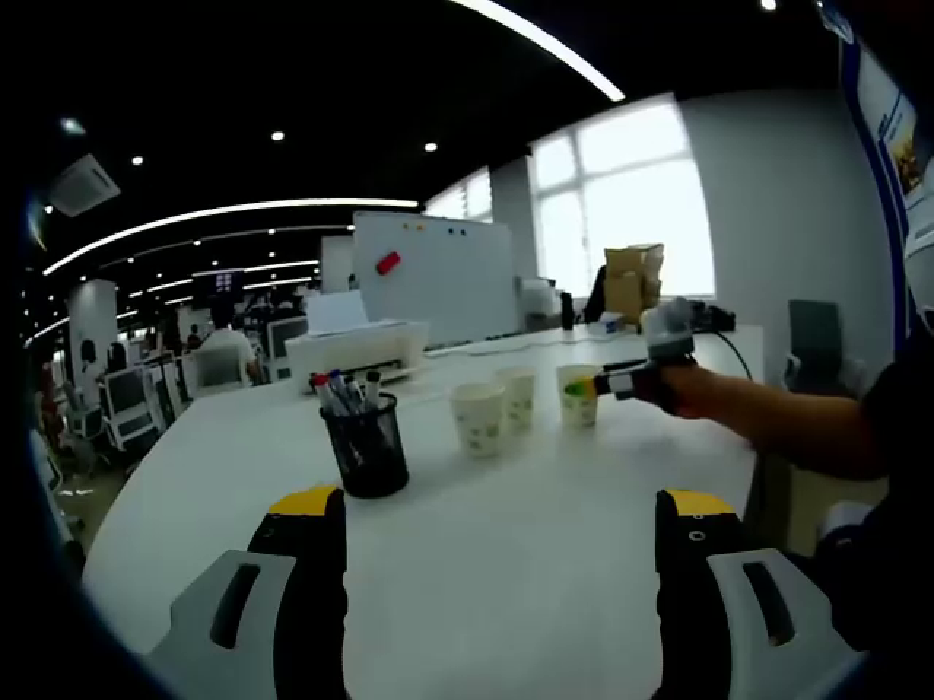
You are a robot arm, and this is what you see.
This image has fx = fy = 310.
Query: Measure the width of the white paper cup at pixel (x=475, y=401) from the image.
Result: roughly 5.5 cm
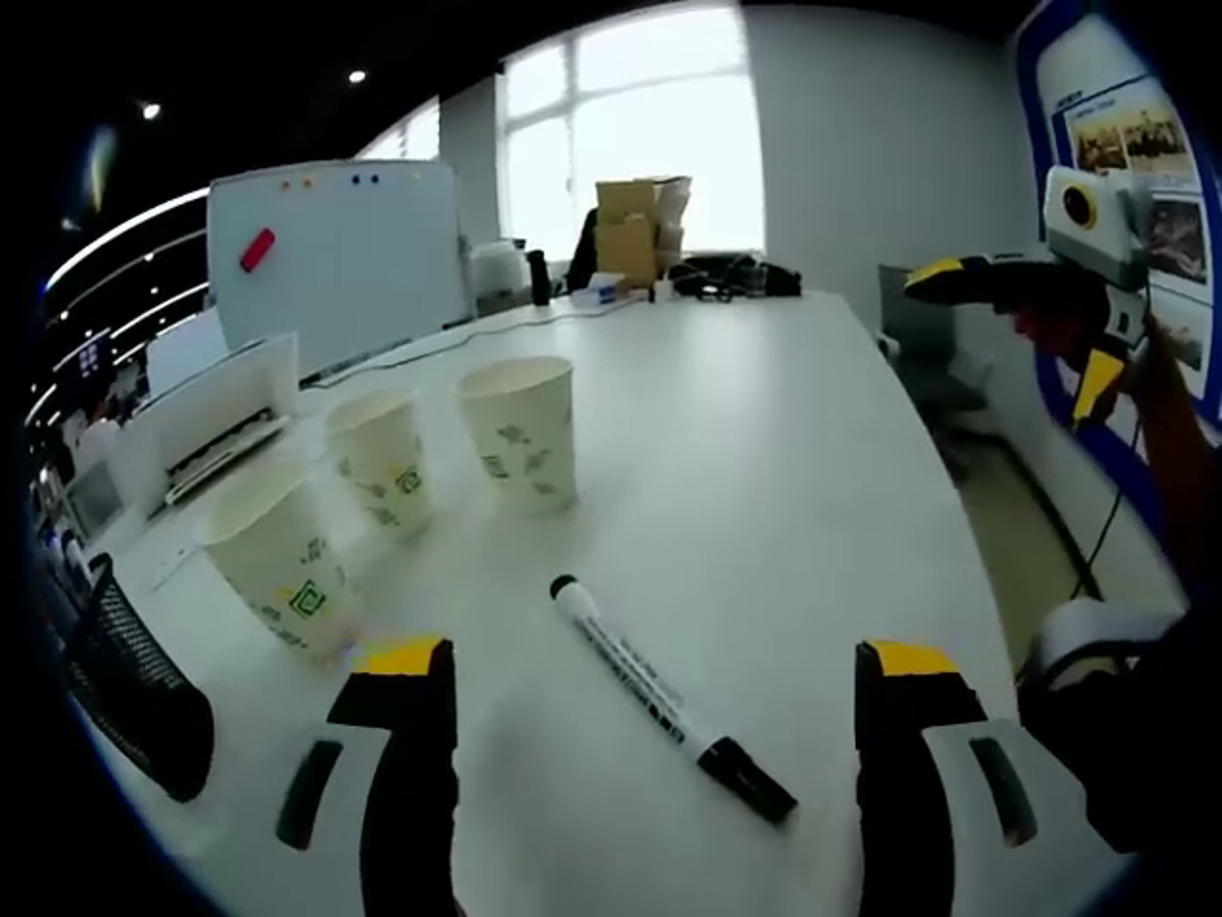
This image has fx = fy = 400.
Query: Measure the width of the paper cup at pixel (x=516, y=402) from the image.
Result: roughly 5.6 cm
